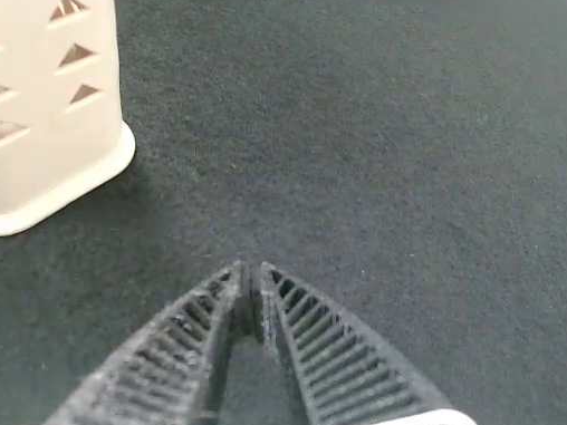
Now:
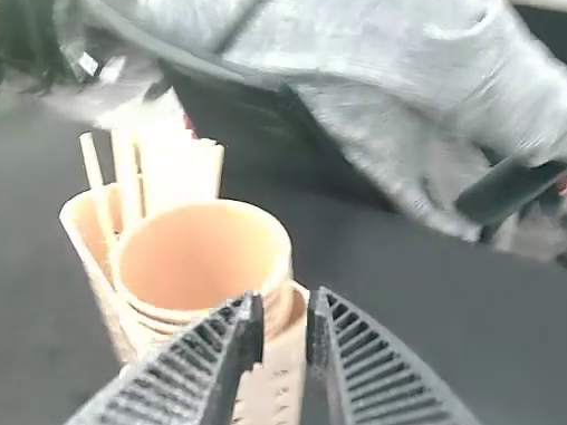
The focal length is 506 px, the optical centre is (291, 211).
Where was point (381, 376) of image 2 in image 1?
on the gripper
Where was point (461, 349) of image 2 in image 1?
[372, 78]
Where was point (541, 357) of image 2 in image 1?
[472, 93]
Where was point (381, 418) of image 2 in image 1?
on the gripper
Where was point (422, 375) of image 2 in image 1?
on the gripper
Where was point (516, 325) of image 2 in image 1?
[442, 57]
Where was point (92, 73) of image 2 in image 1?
out of view
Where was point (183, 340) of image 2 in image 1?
on the gripper
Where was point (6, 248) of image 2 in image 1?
out of view
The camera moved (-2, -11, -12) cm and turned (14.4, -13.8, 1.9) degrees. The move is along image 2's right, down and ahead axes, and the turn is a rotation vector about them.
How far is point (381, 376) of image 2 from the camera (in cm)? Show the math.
In image 1: it moves with the camera, so can't triangulate
Depth ≈ 9.6 cm
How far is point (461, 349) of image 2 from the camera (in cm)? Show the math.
In image 1: (372, 78)
Lens distortion: small
Corrected for the turn = (372, 78) rotated by (-14.4, 13.8, -1.9) degrees = (497, 199)
Disparity in y = 199 - 349 = -150 px
Pixels from centre = 199 - 211 = -12 px
Depth = (focal length * move down - pixels from centre * move ahead) / disparity = (506 * (-11) - (-12) * (-12)) / (-150) = (-5566 - 144) / (-150) = -5710 / (-150) = 38.1 cm
